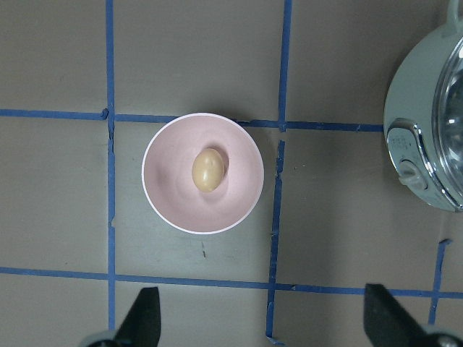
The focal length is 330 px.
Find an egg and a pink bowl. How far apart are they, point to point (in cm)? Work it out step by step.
Egg: pixel (207, 170), depth ≈ 43.6 cm
Pink bowl: pixel (190, 210), depth ≈ 45.6 cm
Offset in the image plane ≈ 6.0 cm
Depth offset = 45.6 - 43.6 = 2.0 cm
Distance = sqrt(offset in the image plane^2 + depth offset^2) = sqrt(6.0^2 + 2.0^2) = 6.3 cm
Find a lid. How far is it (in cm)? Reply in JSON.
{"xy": [447, 112], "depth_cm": 32.4}
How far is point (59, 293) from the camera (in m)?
0.508
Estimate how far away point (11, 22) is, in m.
0.452
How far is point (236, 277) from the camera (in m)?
0.496
